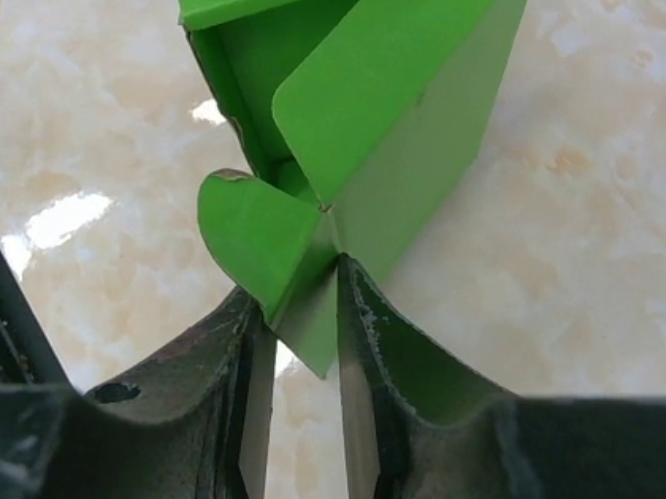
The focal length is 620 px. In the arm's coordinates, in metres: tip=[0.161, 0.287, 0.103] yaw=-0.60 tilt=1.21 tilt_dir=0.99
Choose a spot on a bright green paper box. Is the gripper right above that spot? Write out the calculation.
Bright green paper box: at (352, 13)
Spot straight below the gripper: (307, 273)
Offset right in the image ≈ 0.011 m
Offset up in the image ≈ 0.048 m
Image right, in the arm's axes = (cos(yaw), sin(yaw)) = (cos(-0.60), sin(-0.60)) = (0.825, -0.565)
Image up, in the arm's axes = (-sin(yaw), cos(yaw)) = (0.565, 0.825)
Move = offset right × image right + offset up × image up = 0.011 × (0.825, -0.565) + 0.048 × (0.565, 0.825) = (0.036, 0.033) m
New position = tip + move = (0.161, 0.287) + (0.036, 0.033) = (0.197, 0.320) m
Length of the move = √(0.036² + 0.033²) = 0.049 m
Lined up (within 0.02 m)? 0.049 ≥ 0.02, so no
